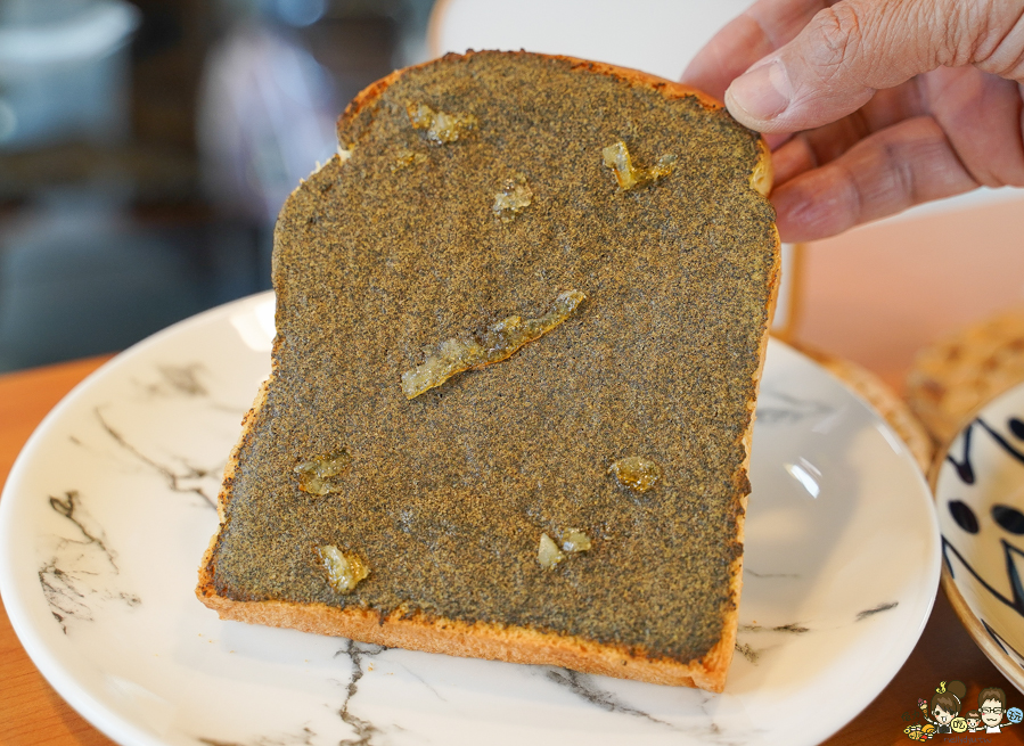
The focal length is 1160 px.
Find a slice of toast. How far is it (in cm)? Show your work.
Pixel: (512, 376)
Opposite edges: (429, 649), (603, 66)
Size in pixels = √((603 − 429)² + (649 − 66)²) = 608 px
Physical size ≈ 12.2 cm
Distance from the camera = focal length × physical size / size in pixels = 1160 × 12.2 / 608 = 23.3 cm
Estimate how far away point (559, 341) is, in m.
0.234
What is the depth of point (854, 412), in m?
0.288
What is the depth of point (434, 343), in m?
0.236
